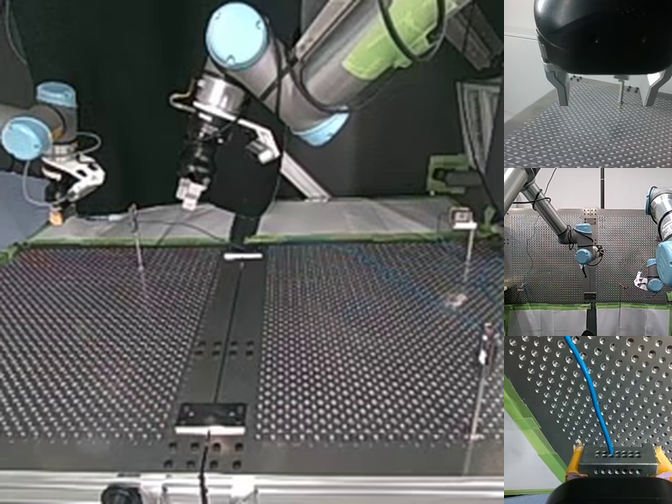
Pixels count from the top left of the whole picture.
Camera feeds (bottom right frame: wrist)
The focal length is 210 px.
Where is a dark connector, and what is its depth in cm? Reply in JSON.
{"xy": [619, 458], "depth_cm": 10.9}
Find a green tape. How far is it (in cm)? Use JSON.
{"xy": [510, 406], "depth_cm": 34.1}
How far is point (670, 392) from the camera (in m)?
0.27
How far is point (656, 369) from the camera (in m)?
0.26
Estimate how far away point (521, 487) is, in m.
0.55
